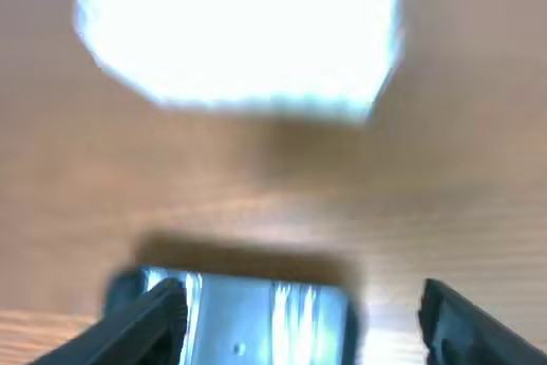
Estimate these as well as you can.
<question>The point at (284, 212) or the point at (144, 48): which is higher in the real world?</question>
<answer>It's the point at (144, 48).</answer>
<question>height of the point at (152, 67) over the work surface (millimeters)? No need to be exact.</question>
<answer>It's 41 millimetres up.</answer>
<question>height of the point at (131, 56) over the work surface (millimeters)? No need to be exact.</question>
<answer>Its height is 55 millimetres.</answer>
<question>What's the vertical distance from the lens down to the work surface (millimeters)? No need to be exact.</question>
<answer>The camera is at 278 millimetres.</answer>
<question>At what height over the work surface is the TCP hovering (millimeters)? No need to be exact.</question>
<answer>The drop is 178 millimetres.</answer>
